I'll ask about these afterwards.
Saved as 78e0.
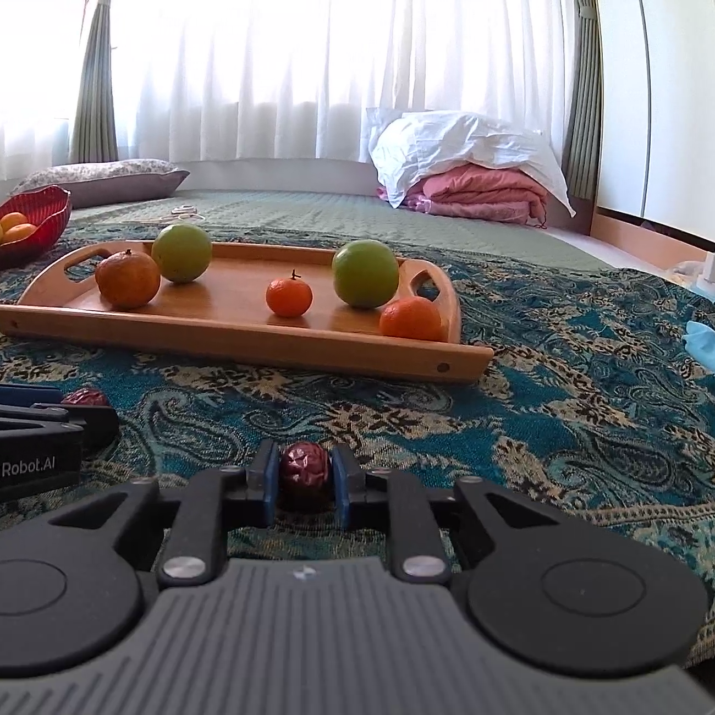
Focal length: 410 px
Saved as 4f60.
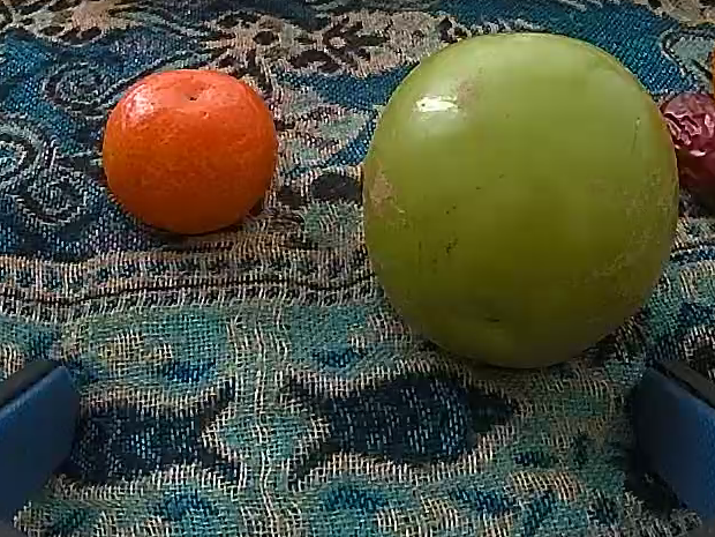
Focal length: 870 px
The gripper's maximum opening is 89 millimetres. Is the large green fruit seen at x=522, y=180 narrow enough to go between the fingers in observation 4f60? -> Yes
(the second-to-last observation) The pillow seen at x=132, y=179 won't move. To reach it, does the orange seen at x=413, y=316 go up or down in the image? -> up
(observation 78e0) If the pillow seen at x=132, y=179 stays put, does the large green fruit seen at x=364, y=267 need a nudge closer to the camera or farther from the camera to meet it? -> farther
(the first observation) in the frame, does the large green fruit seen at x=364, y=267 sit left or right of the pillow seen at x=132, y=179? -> right
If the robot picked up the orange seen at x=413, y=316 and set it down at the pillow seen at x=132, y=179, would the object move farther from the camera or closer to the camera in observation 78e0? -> farther
